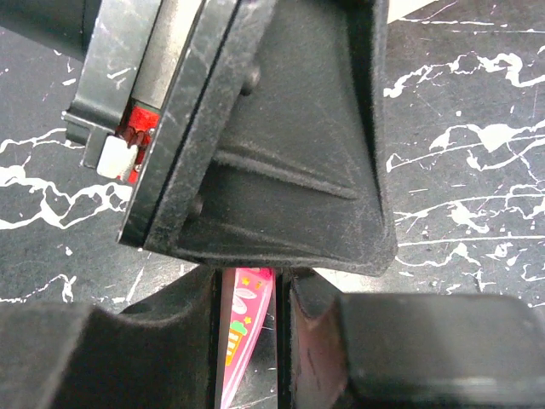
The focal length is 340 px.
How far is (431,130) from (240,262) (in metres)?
0.150

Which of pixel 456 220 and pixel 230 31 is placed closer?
pixel 230 31

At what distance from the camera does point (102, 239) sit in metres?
0.179

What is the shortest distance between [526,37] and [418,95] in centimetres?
7.2

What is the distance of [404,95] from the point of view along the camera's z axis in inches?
7.30

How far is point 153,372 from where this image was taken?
0.054 metres

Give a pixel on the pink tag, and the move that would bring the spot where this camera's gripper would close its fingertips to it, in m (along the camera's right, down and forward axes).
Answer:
(248, 336), offset (-0.004, 0.043, 0.007)

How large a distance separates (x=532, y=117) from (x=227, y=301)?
189 mm

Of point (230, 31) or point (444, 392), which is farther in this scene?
point (230, 31)

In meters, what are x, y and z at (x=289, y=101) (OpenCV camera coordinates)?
(0.004, -0.024, 0.075)

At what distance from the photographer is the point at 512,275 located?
170 millimetres

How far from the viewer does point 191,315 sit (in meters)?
0.067

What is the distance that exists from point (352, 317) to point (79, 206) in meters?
0.185

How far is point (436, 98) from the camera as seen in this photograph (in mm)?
185

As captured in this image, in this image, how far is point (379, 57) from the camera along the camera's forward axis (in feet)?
0.228

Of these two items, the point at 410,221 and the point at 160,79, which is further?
the point at 410,221

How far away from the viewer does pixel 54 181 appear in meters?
0.185

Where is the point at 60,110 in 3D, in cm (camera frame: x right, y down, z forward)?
(-12.2, -5.6, 19.1)
